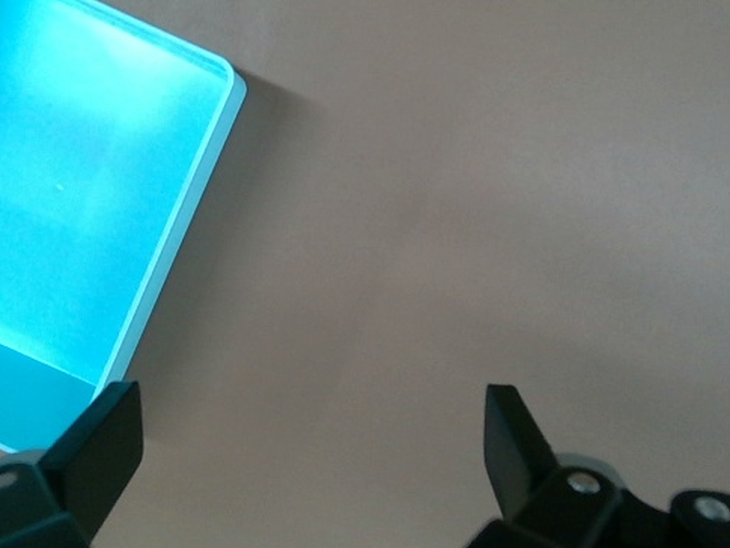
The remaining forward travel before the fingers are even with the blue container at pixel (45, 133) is 32.9 centimeters.
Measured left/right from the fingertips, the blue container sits 24.4 centimeters left.
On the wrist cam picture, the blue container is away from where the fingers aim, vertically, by 8.6 centimeters up.
